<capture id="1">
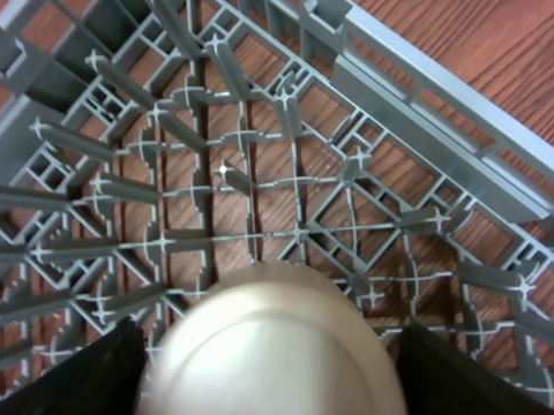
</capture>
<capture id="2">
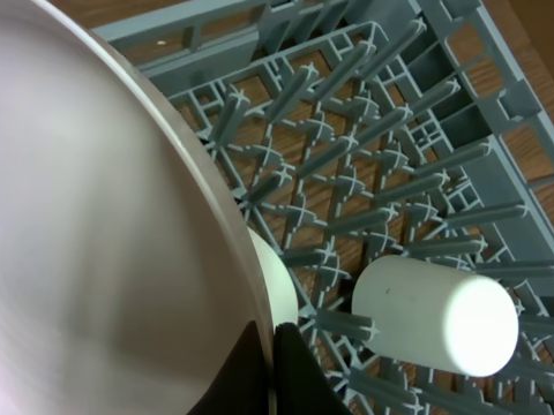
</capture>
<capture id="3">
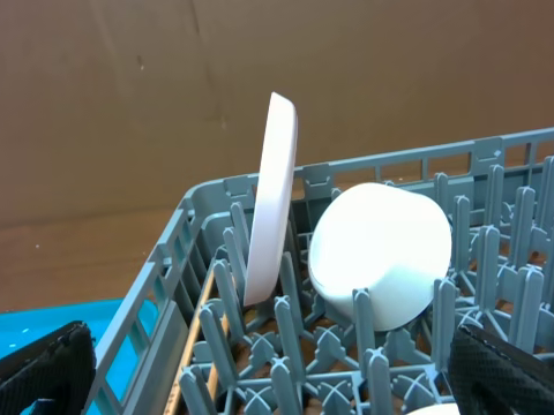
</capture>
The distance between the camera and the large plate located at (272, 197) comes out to 24.7 cm.
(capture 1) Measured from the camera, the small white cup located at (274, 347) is 7.4 cm away.
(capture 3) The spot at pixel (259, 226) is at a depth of 24.6 cm.
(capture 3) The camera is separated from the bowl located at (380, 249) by 26.3 cm.
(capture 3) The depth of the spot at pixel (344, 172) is 42.6 cm.
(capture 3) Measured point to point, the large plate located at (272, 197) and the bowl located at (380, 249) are 8.5 cm apart.
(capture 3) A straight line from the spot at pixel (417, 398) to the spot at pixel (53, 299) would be 43.7 cm long.
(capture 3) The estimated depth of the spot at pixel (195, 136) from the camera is 60.8 cm.
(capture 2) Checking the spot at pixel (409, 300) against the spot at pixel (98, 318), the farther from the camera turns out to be the spot at pixel (409, 300).
